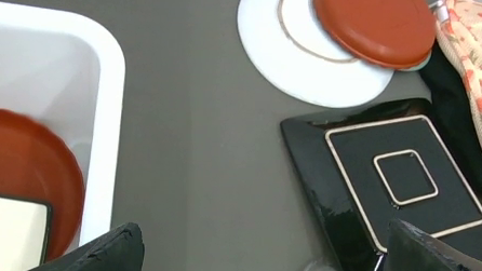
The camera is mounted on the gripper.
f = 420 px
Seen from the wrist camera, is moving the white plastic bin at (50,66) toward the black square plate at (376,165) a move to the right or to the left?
Right.
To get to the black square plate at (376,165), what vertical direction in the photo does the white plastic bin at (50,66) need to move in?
Down.
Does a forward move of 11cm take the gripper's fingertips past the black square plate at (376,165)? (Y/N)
N.
